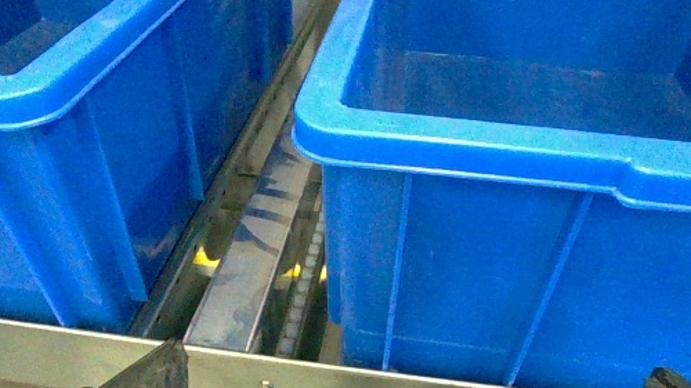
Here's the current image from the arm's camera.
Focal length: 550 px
The Euclidean distance from the gripper fingertips to the blue bin at 109,43 is 21.4 centimeters.
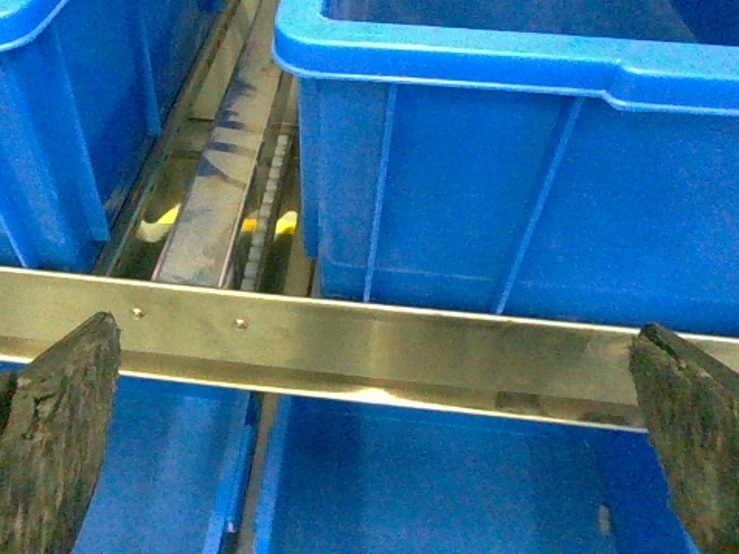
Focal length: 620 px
The Euclidean distance from the gripper fingertips to the metal bar at 558,371 is 22.6 centimeters.
